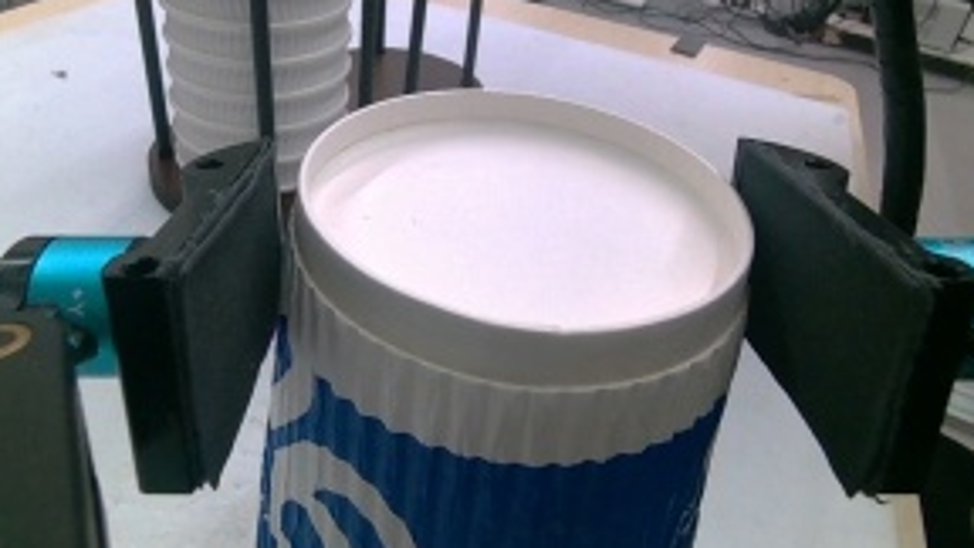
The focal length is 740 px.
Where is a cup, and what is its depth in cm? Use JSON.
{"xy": [519, 370], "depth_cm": 7.2}
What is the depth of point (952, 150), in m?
1.97
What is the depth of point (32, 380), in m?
0.06
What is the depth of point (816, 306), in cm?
8.3
